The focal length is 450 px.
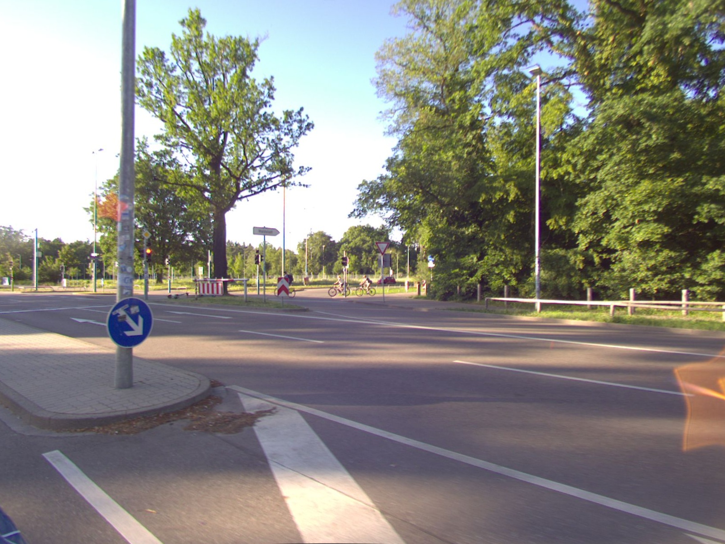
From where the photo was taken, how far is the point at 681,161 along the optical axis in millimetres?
18743

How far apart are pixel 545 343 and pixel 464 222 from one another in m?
17.9

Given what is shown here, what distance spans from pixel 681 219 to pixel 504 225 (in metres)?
6.84

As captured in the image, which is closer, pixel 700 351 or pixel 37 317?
pixel 700 351

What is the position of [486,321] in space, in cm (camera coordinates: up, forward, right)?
(-157, 1509, 402)

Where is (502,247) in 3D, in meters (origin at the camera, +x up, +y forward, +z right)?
(1.16, 22.77, 6.83)

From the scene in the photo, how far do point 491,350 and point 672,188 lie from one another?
531 inches

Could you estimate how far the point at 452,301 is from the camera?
24.8 m

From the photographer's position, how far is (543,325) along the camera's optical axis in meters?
13.9

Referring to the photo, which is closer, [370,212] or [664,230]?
[664,230]

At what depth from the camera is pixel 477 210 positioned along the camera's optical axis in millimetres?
25619

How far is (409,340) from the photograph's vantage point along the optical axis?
983 centimetres

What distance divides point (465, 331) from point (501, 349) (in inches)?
113

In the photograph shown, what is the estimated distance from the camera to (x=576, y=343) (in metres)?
9.49

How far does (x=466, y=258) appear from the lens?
24367 millimetres

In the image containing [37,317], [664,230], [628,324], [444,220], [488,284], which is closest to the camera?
[628,324]

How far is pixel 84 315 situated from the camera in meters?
16.8

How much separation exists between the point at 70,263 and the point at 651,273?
81.2 m

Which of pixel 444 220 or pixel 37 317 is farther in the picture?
pixel 444 220

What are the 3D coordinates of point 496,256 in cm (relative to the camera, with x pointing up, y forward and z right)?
(75, 2337, 673)

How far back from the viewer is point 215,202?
28416mm

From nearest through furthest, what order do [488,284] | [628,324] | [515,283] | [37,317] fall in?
[628,324]
[37,317]
[515,283]
[488,284]

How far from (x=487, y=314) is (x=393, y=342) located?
8313mm
